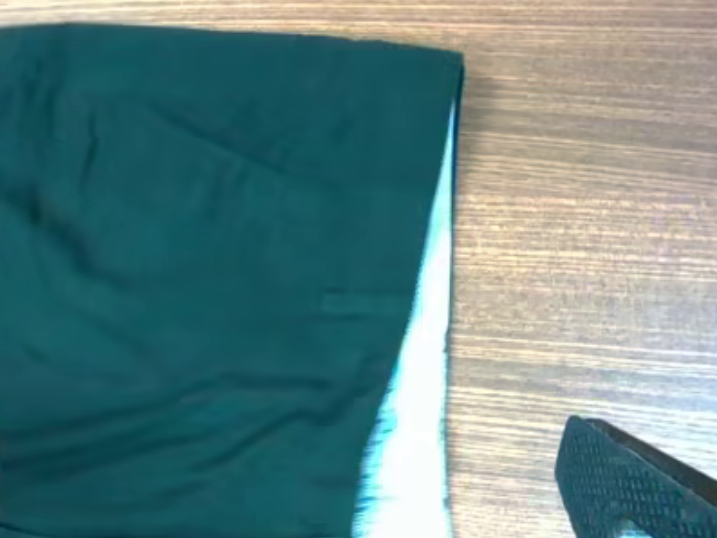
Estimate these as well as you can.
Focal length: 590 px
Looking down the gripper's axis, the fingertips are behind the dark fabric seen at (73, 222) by 22 centimetres.
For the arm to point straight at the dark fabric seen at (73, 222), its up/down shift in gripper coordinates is 6 centimetres down.
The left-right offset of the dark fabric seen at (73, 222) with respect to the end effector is 12 centimetres to the left.
